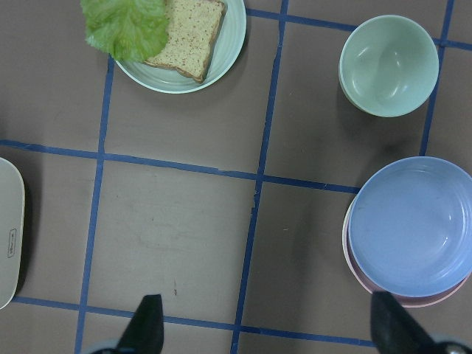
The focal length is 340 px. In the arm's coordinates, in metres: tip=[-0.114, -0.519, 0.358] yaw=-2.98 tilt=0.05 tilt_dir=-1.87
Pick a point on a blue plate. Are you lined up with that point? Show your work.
Blue plate: at (410, 228)
Going straight down, the gripper lands at: (241, 200)
Gap right in the image ≈ 0.260 m
Gap up in the image ≈ -0.046 m
Image right, in the arm's axes = (cos(yaw), sin(yaw)) = (cos(-2.98), sin(-2.98)) = (-0.987, -0.161)
Image up, in the arm's axes = (-sin(yaw), cos(yaw)) = (0.161, -0.987)
Move = gap right · image right + gap up · image up = 0.260 · (-0.987, -0.161) + (-0.046) · (0.161, -0.987) = (-0.264, 0.004) m
Target = tip + move = (-0.114, -0.519) + (-0.264, 0.004) = (-0.378, -0.515) m
Length of the move = √((-0.264)² + 0.004²) = 0.264 m
Lined up (within 0.02 m)? 0.264 ≥ 0.02, so no
